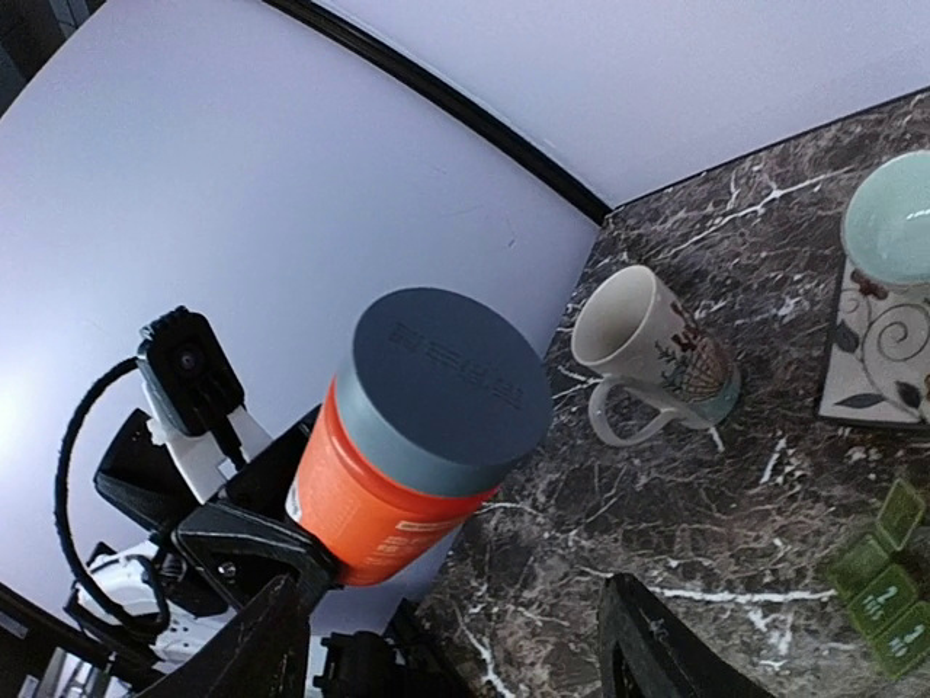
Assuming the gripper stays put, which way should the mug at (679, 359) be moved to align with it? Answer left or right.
Left

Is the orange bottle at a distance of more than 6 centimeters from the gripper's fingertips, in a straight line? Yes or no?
No

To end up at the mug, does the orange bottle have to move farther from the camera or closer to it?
Farther

